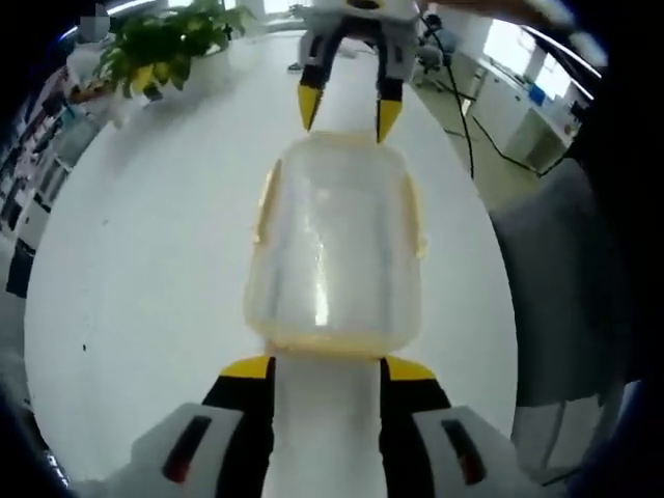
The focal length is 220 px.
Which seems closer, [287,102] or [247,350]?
[247,350]

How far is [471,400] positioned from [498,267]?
16.7 centimetres

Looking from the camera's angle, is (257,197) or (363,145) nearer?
(257,197)

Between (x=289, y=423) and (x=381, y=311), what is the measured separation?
0.433 feet

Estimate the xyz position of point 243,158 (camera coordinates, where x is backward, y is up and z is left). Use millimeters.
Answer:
(-265, 137, 119)

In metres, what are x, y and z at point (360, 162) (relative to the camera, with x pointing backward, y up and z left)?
(-0.268, 0.125, -0.041)

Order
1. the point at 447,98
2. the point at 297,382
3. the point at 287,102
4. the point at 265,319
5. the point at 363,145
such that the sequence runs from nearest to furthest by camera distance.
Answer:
the point at 297,382, the point at 265,319, the point at 363,145, the point at 287,102, the point at 447,98

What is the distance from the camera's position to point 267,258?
0.683 ft

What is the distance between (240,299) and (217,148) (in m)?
0.24

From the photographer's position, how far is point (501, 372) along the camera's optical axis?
16.6 centimetres

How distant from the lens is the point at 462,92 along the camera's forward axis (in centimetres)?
209.6

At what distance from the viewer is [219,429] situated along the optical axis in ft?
0.14

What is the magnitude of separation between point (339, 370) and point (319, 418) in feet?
0.16

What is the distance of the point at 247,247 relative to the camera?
0.696 ft

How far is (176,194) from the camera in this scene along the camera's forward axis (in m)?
0.24

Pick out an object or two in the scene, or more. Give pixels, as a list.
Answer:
- clear plastic container (337,244)
- potted plant (166,52)
- grey mesh chair (571,270)
- round white table (135,259)

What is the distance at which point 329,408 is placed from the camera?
0.509 ft

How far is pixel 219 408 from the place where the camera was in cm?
5.6
